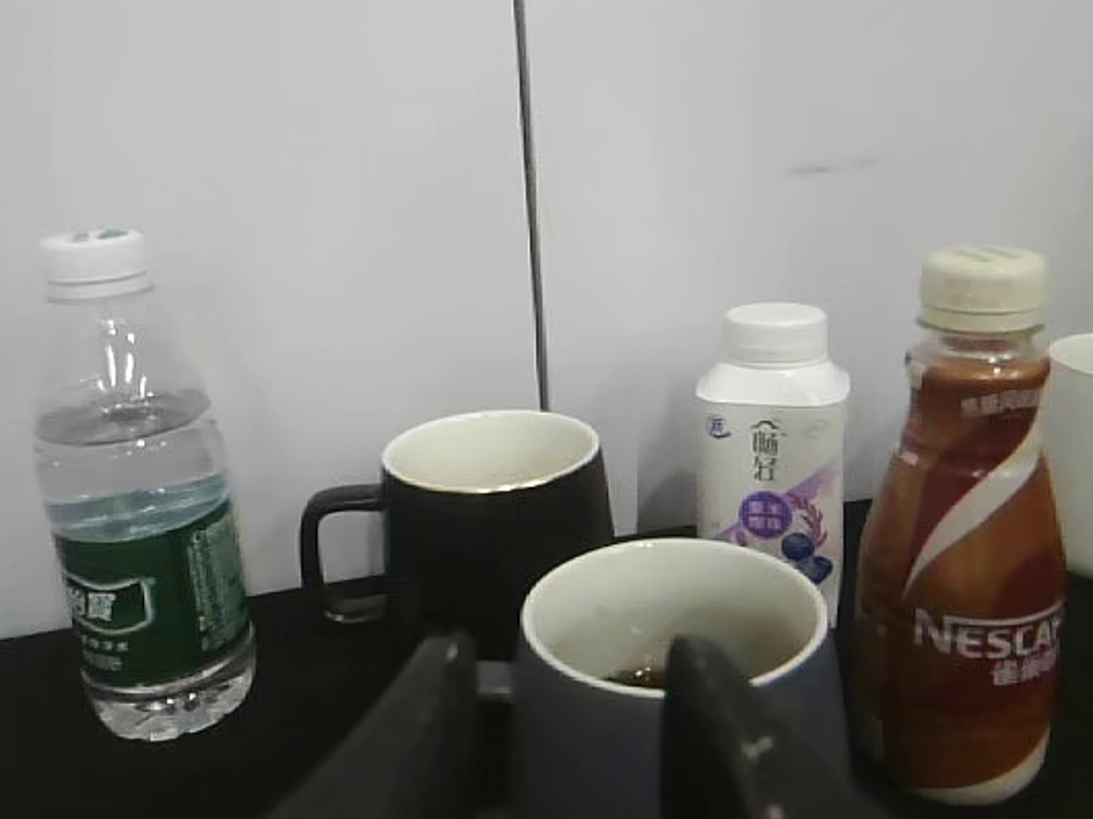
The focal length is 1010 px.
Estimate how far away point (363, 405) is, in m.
0.449
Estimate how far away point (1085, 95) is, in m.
0.487
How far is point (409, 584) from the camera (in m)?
0.360
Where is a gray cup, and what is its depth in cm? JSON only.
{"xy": [605, 615], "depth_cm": 29.2}
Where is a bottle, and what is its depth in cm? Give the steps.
Pixel: (133, 467)
Edges: (92, 232), (176, 734)
Span in the image = sqrt((176 - 92)**2 + (734 - 232)**2) = 509 px
Real span ~ 17.4 cm
Depth = focal length * real span / span in the image = 1010 * 17.4 / 509 = 34.5 cm
